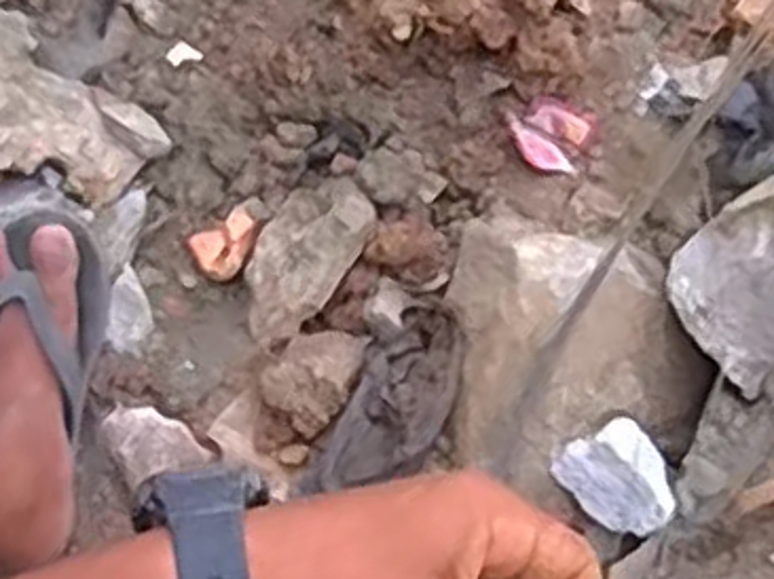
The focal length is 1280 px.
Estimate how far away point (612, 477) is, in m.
0.827
